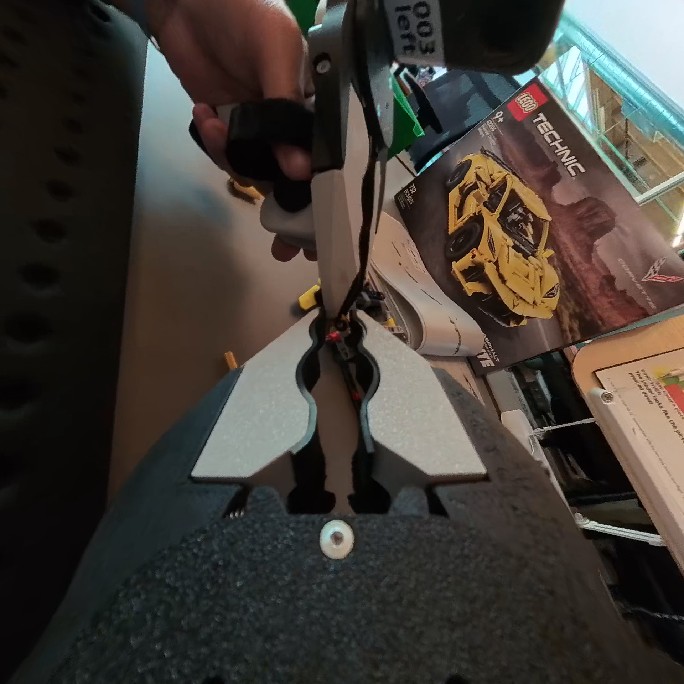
(1) How far does the spot at <524, 393> lie from the point of view of this shot, in centimetres? Number only.
Solution: 334.0
(2) In this image, which is closer: the spot at <365, 680> or the spot at <631, 38>?
Solution: spot at <365, 680>
(3) Looking at this photo, what's the depth of the spot at <3, 59>, in centimetres? Number only.
Solution: 12.6
(4) what's the real distance the spot at <365, 680> to the spot at <631, 38>
Answer in centimetres. Number only.
Solution: 551.7
(5) Which is nearer in depth, the spot at <643, 271> or the spot at <488, 29>?
Solution: spot at <488, 29>
